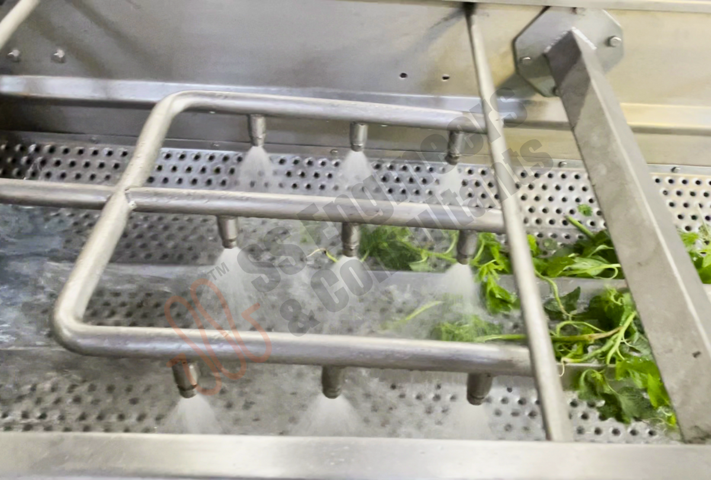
**From this vantage point, how far off is the curved metal pipe located at (253,341), in m? Format: JSON**
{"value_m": 1.02}

